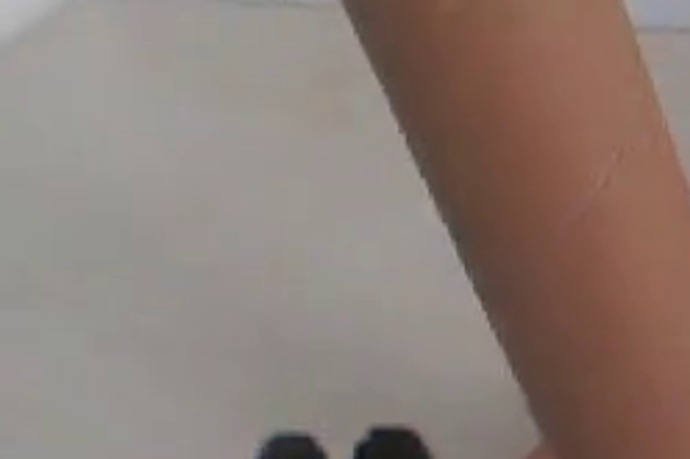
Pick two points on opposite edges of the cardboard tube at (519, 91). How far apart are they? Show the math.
True size ≈ 4.6 cm
Edge pixels: (408, 136), (635, 45)
Size in the image = √((635 − 408)² + (136 − 45)²) = 245 px
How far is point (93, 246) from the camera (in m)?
0.68
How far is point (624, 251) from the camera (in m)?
0.27
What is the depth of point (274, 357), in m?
0.53
